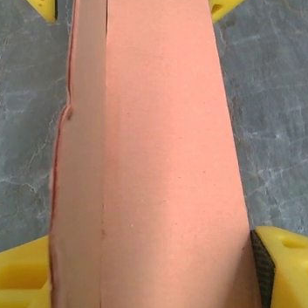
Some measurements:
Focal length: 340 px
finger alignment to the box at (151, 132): left 1 centimetre; up 3 centimetres
